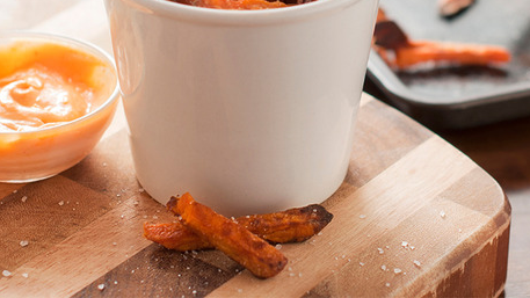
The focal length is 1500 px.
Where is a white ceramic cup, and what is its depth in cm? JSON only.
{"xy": [240, 93], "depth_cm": 47.1}
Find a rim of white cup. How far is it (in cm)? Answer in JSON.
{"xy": [237, 16], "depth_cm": 45.1}
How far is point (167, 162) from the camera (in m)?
0.495
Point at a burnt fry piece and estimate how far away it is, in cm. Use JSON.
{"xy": [253, 223], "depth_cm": 48.5}
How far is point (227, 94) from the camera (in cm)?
47.1
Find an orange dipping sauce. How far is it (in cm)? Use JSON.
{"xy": [15, 104], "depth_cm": 51.4}
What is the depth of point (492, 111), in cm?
58.6
